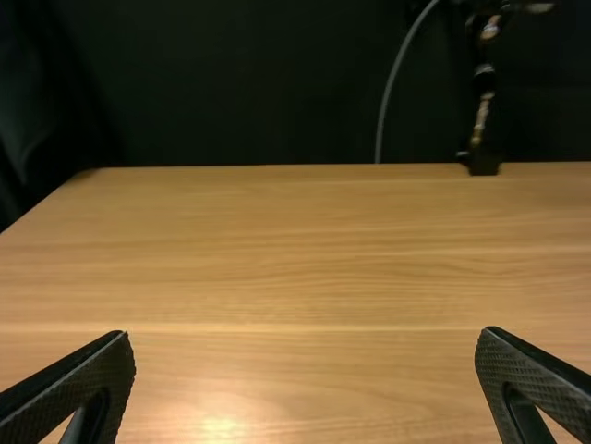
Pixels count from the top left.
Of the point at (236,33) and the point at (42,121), the point at (236,33) is higher.
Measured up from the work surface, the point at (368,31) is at 0.19 meters.
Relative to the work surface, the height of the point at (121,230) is 0.00 meters.
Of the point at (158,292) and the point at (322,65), the point at (322,65) is higher.
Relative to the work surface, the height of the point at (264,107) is 0.07 meters.
